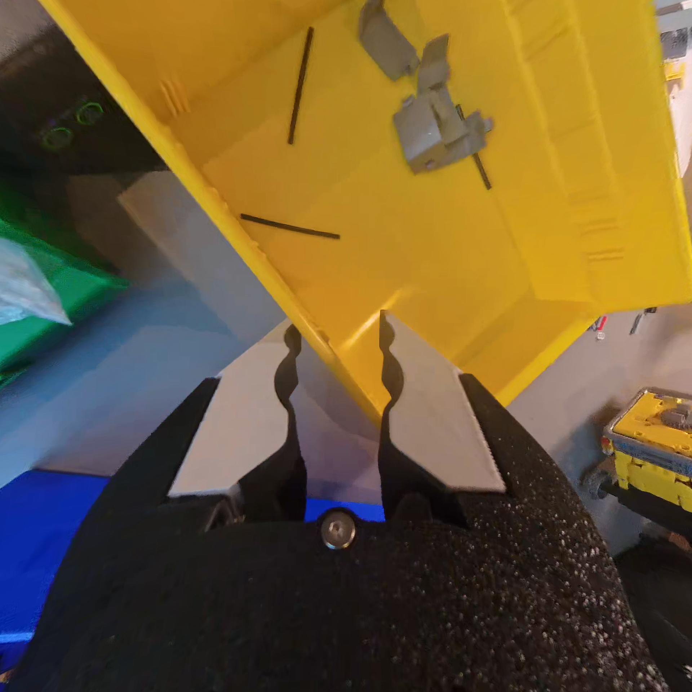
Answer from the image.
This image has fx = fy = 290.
camera depth of pixel 362,428:
24.6cm
pixel 160,309 camera distance:
18.0cm
pixel 109,275 camera depth:
12.4cm
sensor-to-pixel 172,502 distance:
6.0cm
straight-line distance pixel 109,275 to pixel 61,183:
8.0cm
pixel 61,183 vs pixel 432,384 nearer:
pixel 432,384
pixel 641,196 z distance from camera:
17.2cm
